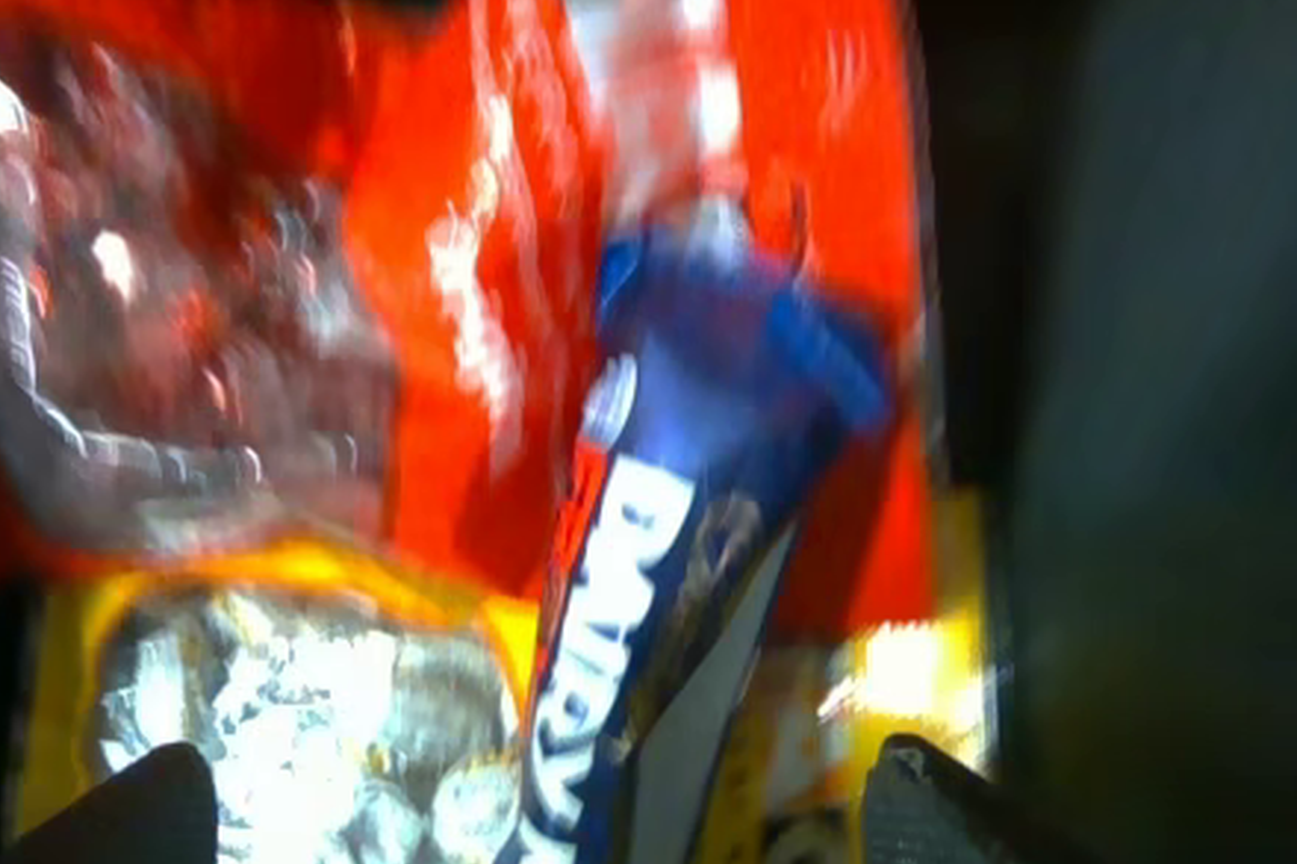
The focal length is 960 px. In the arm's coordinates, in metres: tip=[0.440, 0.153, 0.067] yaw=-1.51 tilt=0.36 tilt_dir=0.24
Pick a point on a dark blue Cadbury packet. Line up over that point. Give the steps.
Dark blue Cadbury packet: pixel (741, 387)
Where the gripper would land: (541, 757)
Gap right in the image ≈ 0.022 m
Gap up in the image ≈ 0.042 m
Image right, in the arm's axes = (cos(yaw), sin(yaw)) = (cos(-1.51), sin(-1.51)) = (0.061, -0.998)
Image up, in the arm's axes = (-sin(yaw), cos(yaw)) = (0.998, 0.061)
Move = gap right × image right + gap up × image up = 0.022 × (0.061, -0.998) + 0.042 × (0.998, 0.061) = (0.043, -0.019) m
Target = tip + move = (0.440, 0.153) + (0.043, -0.019) = (0.483, 0.134) m
Length of the move = √(0.043² + (-0.019)²) = 0.047 m
Lined up to begin with (within 0.02 m)? 0.047 ≥ 0.02, so no
